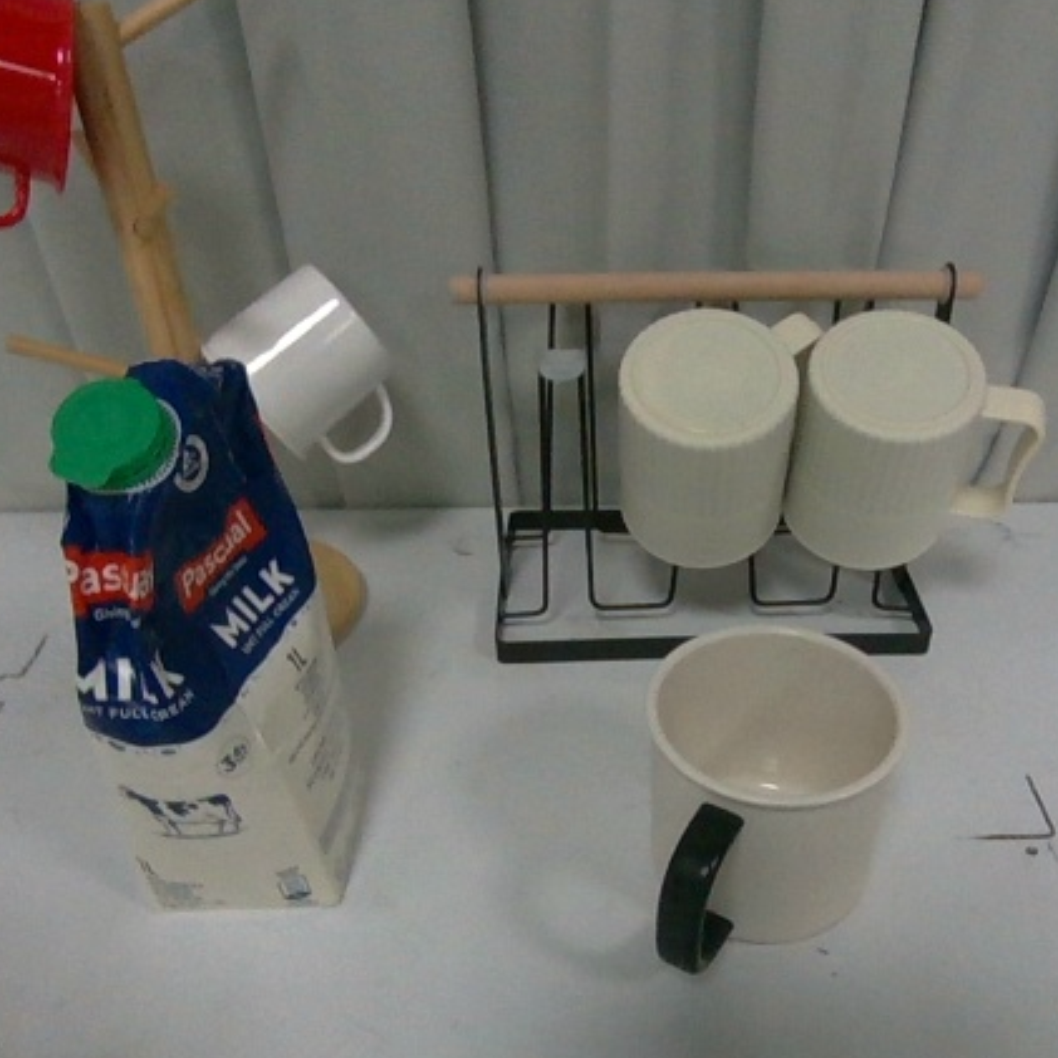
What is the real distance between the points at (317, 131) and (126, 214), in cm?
10.1
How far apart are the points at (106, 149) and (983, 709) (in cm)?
47.3
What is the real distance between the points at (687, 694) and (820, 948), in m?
0.11
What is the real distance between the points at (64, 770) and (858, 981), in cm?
38.3
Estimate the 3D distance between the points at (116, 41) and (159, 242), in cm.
7.5
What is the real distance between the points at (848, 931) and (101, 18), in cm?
45.7
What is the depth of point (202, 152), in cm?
46.5
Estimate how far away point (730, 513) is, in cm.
43.9
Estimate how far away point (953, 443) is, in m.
0.41
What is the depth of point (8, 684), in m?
0.49
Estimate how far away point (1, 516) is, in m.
0.62
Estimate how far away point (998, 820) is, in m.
0.41
